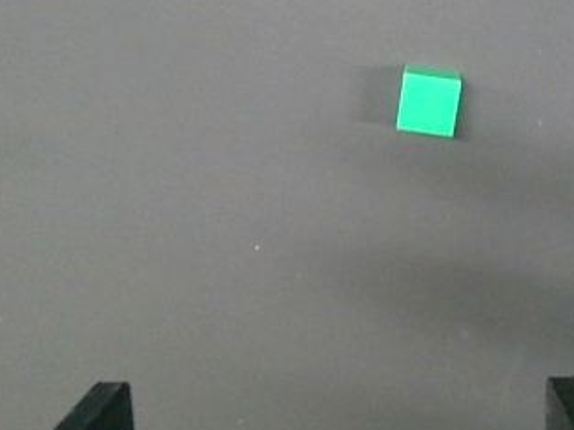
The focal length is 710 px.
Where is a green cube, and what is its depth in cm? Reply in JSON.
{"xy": [430, 92], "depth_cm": 43.4}
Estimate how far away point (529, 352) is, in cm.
50.4
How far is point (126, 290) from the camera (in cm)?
50.6
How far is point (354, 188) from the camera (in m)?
0.478
